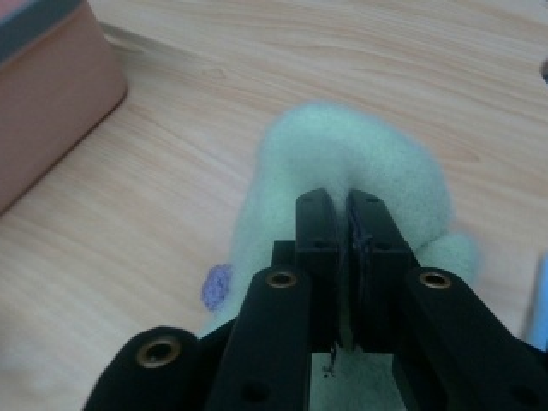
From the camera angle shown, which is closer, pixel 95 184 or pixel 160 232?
pixel 160 232

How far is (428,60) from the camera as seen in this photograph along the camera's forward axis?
272mm

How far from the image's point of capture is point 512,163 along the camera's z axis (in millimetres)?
215

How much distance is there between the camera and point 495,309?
17.4 centimetres

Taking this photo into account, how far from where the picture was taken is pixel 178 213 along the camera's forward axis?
22.8cm

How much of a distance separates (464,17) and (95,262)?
0.327 meters

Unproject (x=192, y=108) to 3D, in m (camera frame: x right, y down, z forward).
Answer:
(-0.059, -0.070, 0.275)

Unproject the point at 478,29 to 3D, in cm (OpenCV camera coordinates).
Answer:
(16.3, -14.0, 28.4)

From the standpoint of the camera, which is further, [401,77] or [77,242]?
[401,77]

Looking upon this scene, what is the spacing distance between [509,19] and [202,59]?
9.84 inches

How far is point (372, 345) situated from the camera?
76mm

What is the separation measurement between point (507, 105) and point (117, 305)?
0.272 metres

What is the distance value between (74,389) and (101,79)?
0.192 m

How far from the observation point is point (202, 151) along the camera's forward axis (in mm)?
252

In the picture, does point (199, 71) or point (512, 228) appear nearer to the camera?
point (512, 228)

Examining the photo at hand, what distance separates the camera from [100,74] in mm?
259

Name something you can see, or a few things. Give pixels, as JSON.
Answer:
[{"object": "green glove", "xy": [348, 161]}]

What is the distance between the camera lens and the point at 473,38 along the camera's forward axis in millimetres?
279
